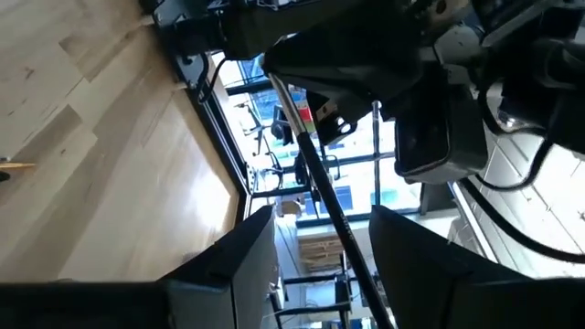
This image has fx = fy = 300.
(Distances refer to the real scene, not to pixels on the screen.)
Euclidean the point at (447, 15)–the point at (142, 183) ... 36.4 centimetres.
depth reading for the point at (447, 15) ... 15.1 centimetres.
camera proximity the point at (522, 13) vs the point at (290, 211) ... The point at (522, 13).
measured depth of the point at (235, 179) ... 68.1 centimetres.
